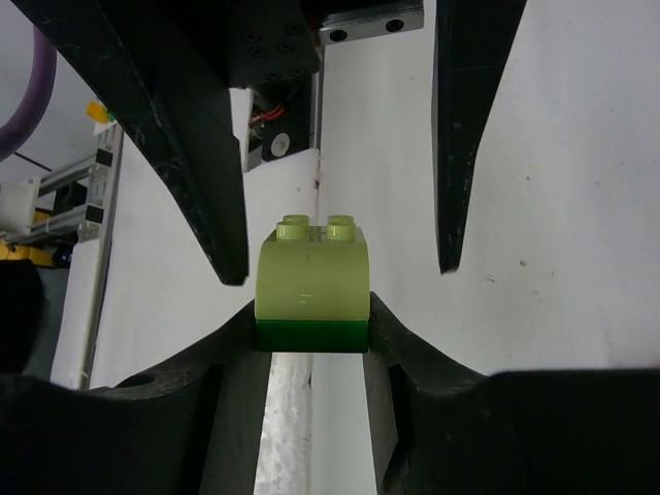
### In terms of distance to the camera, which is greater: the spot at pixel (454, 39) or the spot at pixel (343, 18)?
The spot at pixel (343, 18)

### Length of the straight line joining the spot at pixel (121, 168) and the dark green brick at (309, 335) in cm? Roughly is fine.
Approximately 78 centimetres

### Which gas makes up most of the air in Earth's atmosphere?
Nitrogen

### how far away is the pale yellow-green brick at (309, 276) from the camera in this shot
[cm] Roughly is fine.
Approximately 11 centimetres

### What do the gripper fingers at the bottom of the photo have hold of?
They are holding a pale yellow-green toy brick with a darker green part beneath it.

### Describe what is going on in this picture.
Black gripper fingers reach in from the top and bottom of the view, with toy building bricks between the lower pair. Behind them is a whitish, slightly marked surface, with metal framing and some yellow parts off to the left.

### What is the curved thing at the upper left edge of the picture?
A purple tube or cable

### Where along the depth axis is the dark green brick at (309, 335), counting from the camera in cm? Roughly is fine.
Approximately 11 centimetres

